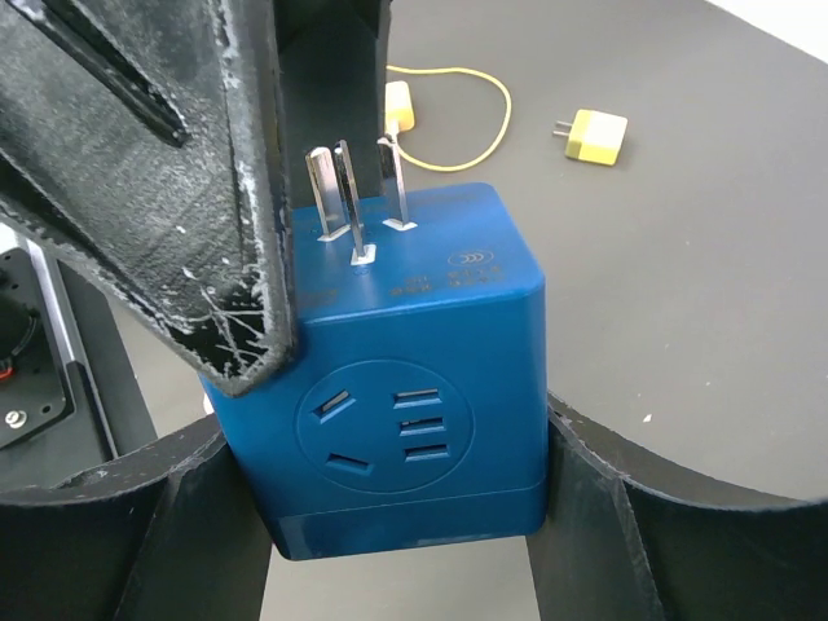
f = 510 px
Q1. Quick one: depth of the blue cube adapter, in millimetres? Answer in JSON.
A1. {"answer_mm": 79}

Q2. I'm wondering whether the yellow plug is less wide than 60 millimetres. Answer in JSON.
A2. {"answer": true}

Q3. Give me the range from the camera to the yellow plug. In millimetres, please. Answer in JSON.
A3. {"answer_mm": 446}

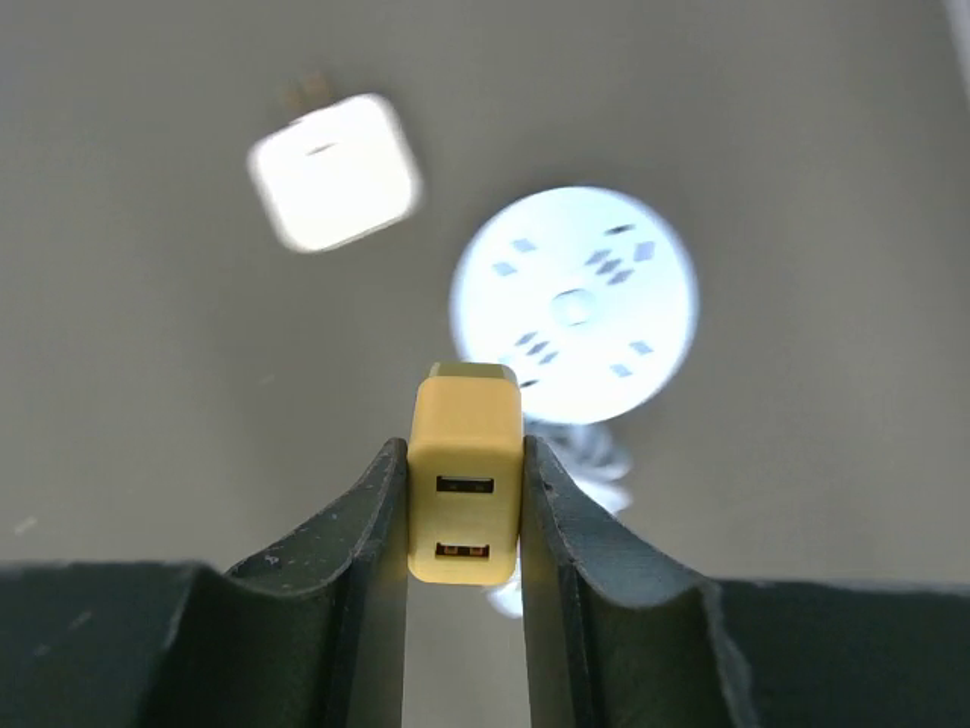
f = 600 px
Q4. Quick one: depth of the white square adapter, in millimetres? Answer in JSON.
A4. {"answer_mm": 262}

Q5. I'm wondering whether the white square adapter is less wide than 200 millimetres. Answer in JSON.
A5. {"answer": true}

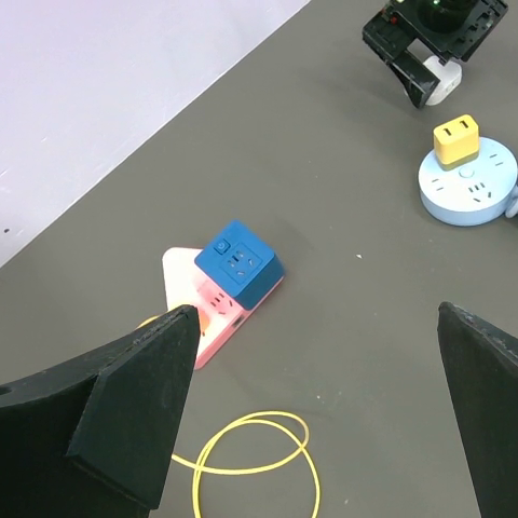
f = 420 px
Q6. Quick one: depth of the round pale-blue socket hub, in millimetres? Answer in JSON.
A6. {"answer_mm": 436}

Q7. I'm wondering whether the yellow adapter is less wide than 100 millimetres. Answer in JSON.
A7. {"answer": true}

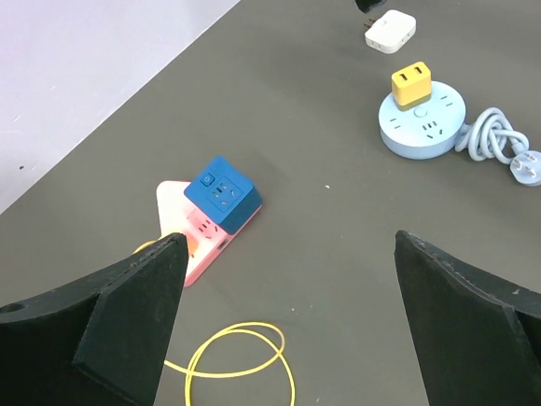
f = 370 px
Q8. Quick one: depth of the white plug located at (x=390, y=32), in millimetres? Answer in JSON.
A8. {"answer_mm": 532}

